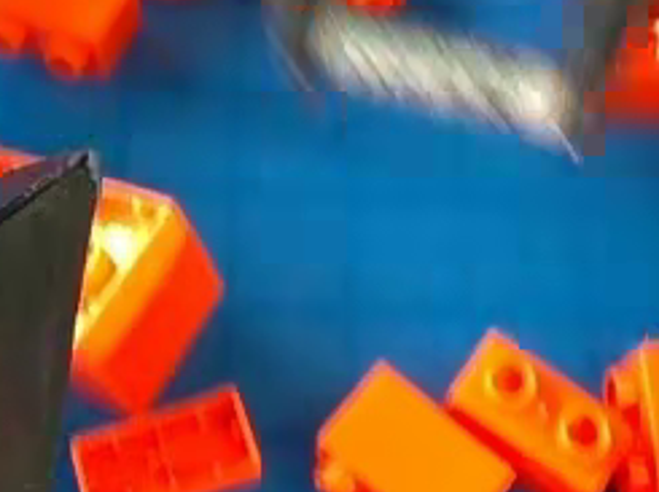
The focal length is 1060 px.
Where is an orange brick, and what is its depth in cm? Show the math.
Position in the image: (558, 436)
Edges: (464, 368), (610, 478)
Size in pixels = sqrt((610 - 464)^2 + (478 - 368)^2) = 183 px
Real size: about 3.0 cm
Depth = focal length * real size / size in pixels = 1060 * 3.0 / 183 = 17.4 cm
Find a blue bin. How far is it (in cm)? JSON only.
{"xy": [367, 229], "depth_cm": 21.3}
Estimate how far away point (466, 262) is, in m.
0.210
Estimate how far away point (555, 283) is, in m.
0.209
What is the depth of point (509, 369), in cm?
18.3
